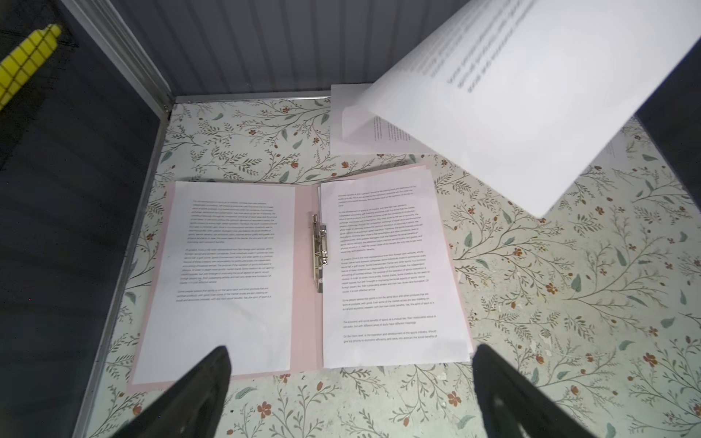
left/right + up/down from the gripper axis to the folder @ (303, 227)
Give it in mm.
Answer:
left 82, down 129
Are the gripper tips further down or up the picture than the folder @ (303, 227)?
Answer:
down
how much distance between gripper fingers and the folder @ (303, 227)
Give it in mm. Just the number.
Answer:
373
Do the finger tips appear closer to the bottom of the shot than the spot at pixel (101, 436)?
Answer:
no
